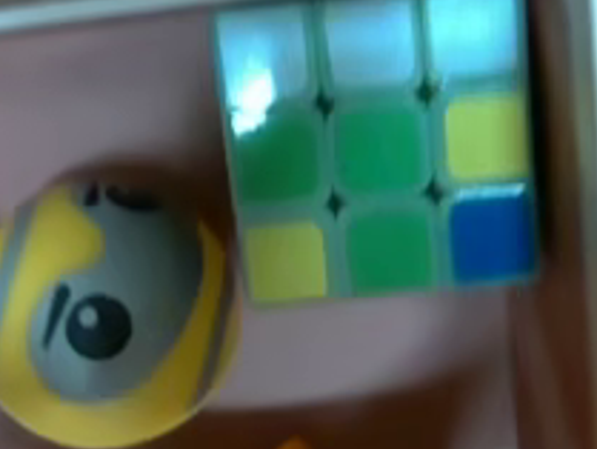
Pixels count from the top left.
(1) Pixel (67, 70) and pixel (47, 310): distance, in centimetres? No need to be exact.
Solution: 7cm
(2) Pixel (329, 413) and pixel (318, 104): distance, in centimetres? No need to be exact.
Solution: 10cm
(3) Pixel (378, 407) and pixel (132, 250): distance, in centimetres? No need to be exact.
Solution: 9cm
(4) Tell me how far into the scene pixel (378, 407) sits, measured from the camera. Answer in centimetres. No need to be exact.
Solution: 24cm
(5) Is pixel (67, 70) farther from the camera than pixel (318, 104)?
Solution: yes
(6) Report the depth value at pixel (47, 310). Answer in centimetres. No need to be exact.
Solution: 18cm
